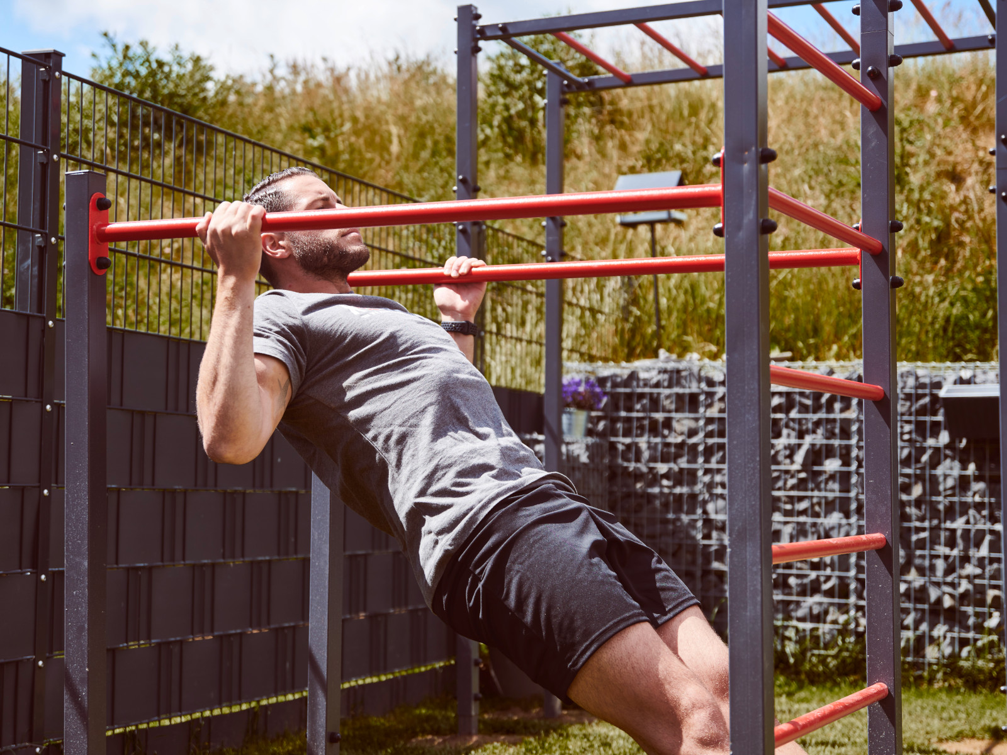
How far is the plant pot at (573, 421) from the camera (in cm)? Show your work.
Edges: (575, 407), (575, 439)
Real size ~ 15.6 cm
Apparent size = 439 - 407 = 32 px
Focal length ~ 1100 px
Distance = focal length * real size / apparent size = 1100 * 15.6 / 32 = 536.2 cm
